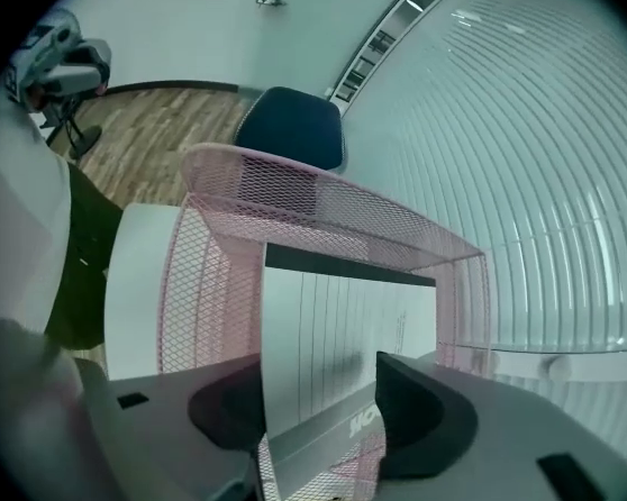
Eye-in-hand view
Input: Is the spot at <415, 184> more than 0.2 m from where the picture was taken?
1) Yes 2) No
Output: 1
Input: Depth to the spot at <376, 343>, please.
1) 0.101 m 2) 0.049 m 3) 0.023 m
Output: 1
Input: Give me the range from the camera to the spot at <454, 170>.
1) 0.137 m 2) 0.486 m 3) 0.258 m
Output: 3
